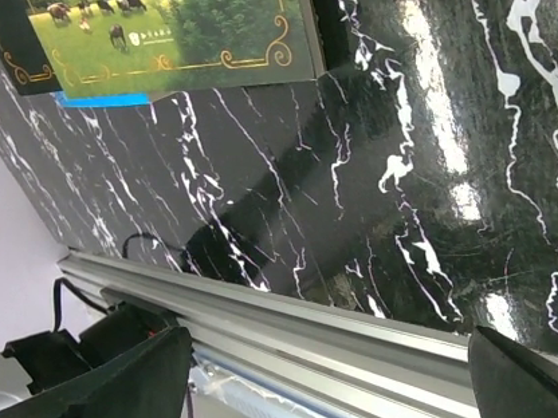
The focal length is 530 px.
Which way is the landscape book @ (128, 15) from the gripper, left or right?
left
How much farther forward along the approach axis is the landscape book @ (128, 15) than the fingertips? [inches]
5.2 inches
